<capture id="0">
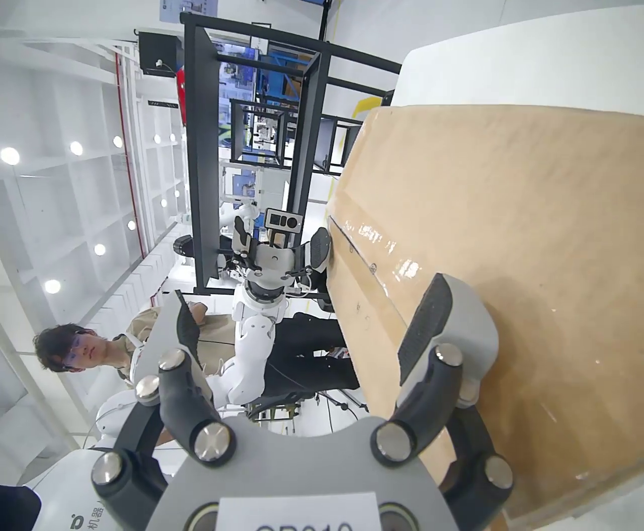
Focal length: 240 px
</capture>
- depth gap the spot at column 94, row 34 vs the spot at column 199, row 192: 74 inches
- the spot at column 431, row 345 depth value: 3 inches
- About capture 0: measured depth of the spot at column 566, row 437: 3 inches
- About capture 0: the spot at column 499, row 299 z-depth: 4 inches
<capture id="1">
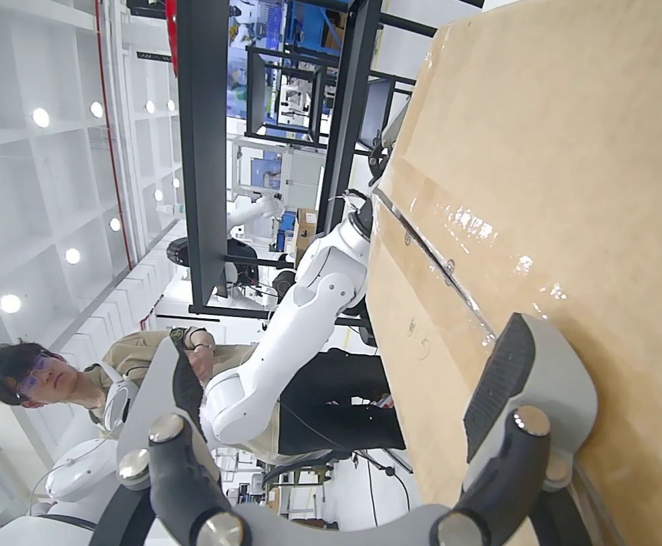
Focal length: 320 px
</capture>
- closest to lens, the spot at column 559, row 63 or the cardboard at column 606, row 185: the cardboard at column 606, row 185
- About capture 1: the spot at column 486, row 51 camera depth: 7 inches
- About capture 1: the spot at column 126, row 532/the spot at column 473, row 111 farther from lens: the spot at column 473, row 111
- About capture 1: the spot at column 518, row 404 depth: 3 inches
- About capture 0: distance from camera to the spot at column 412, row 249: 6 inches
